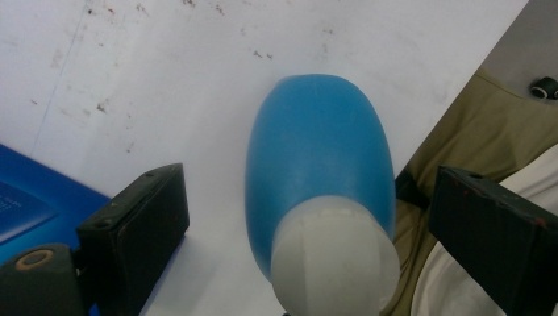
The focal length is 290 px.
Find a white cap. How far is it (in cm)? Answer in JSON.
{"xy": [336, 267], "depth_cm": 6.6}
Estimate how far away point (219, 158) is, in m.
0.262
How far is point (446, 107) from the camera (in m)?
0.246
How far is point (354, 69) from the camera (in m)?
0.241
